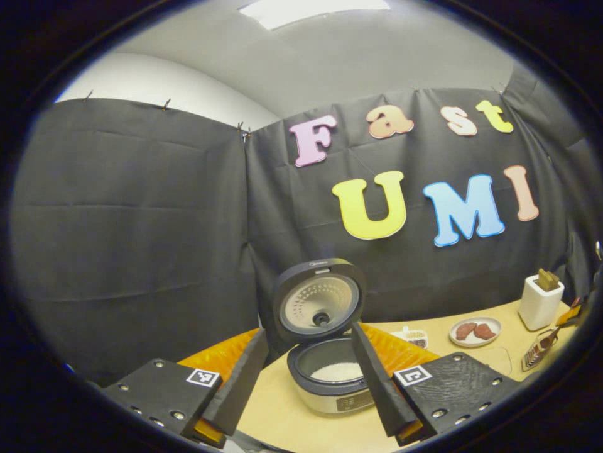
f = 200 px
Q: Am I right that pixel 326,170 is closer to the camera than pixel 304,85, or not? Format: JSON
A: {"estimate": true}
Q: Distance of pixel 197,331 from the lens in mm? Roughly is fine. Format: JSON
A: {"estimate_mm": 753}
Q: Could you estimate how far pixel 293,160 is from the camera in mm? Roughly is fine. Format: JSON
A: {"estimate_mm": 1184}
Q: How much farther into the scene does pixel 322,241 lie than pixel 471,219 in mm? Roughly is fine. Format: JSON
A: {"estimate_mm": 360}
